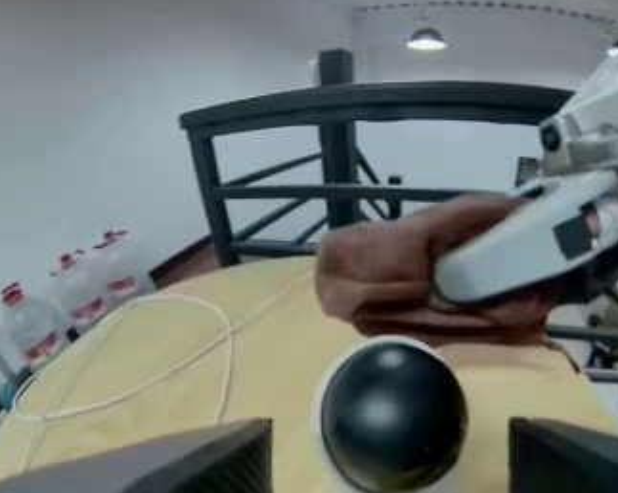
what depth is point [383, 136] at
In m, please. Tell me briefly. It's 3.98 meters away.
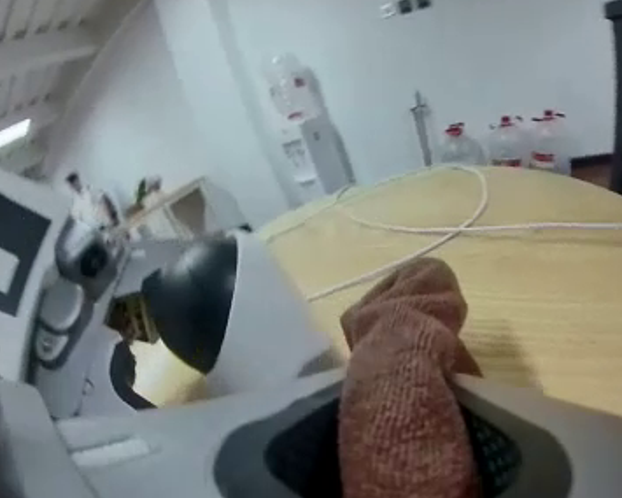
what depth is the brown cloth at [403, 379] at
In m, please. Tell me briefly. It's 0.07 meters away.
